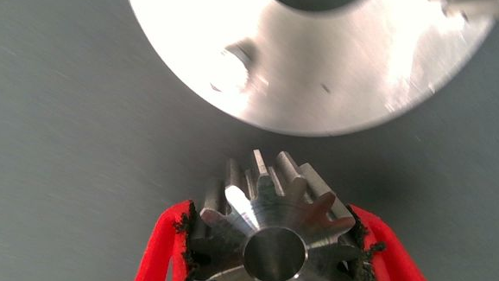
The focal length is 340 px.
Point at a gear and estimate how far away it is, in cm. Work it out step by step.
Position in the image: (271, 245)
Endpoints: (201, 219), (346, 263)
Span in pixels = √((346 − 201)² + (263 − 219)²) = 152 px
True span ≈ 3.8 cm
Depth = focal length × true span / span in pixels = 340 × 3.8 / 152 = 8.5 cm
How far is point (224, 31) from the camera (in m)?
0.119
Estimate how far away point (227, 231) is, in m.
0.080
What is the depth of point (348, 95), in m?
0.125
